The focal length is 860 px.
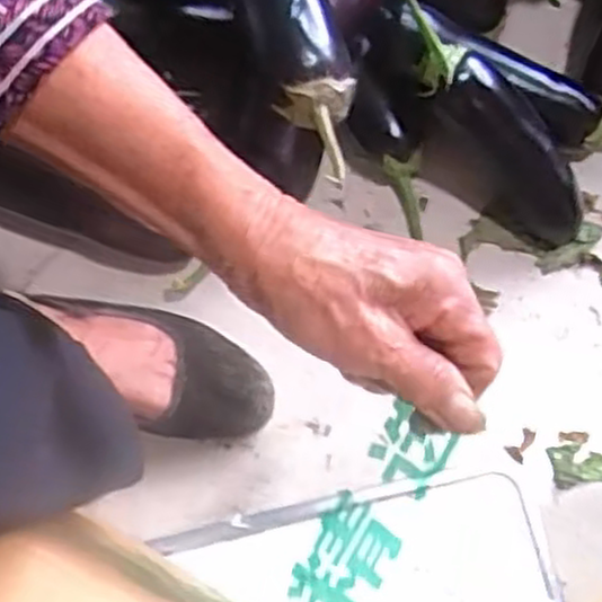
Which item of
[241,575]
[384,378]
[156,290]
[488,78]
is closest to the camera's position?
[384,378]

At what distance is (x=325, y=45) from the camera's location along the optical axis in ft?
1.854

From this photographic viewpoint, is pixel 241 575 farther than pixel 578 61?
No

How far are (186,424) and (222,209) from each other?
1.116 feet

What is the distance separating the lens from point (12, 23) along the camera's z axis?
30.7 cm

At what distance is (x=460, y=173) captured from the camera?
0.678 meters

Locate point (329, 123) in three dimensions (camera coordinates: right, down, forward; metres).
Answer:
(0.019, -0.117, 0.560)

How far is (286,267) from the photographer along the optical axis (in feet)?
1.088

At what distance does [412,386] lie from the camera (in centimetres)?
34.7

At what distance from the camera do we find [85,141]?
328 mm

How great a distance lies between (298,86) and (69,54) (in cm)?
25.3

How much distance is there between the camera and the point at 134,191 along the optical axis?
0.339m

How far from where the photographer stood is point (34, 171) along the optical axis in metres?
0.658

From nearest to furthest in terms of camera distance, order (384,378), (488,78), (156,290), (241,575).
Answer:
(384,378) → (241,575) → (488,78) → (156,290)

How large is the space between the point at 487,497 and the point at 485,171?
0.857ft

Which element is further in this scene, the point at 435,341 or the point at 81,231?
the point at 81,231

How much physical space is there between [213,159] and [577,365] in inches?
16.90

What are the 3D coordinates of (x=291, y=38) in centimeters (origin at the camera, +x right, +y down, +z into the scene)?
(-0.6, -17.3, 55.9)

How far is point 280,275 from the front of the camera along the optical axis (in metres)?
0.332

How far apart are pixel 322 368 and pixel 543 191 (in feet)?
0.735

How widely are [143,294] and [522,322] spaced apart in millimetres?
303

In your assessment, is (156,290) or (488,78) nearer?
(488,78)

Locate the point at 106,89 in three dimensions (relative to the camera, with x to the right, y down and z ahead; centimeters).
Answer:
(-7.1, -7.8, 31.9)
